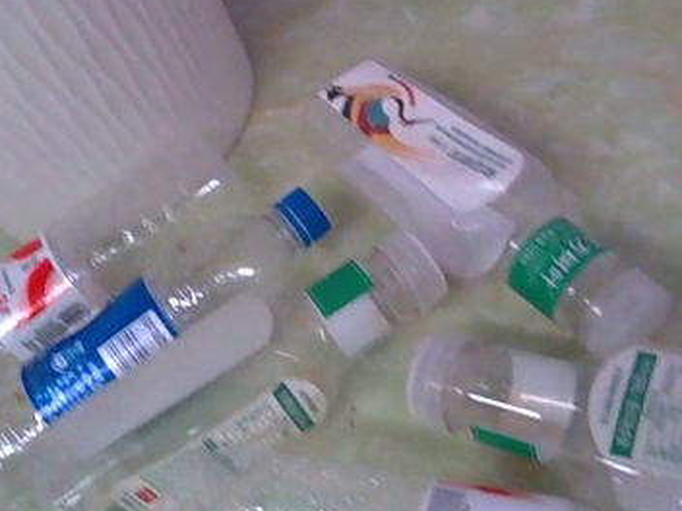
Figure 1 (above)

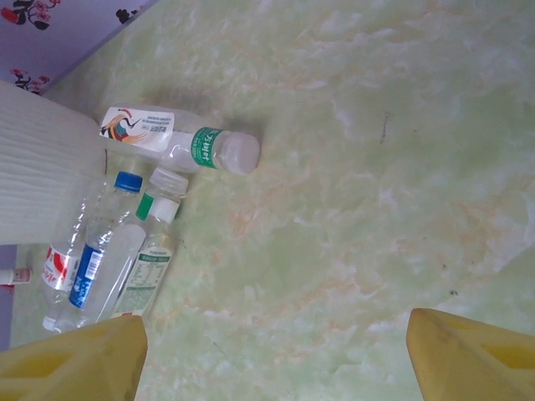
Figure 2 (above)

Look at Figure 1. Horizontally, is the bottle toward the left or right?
right

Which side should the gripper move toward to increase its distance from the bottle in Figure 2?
right

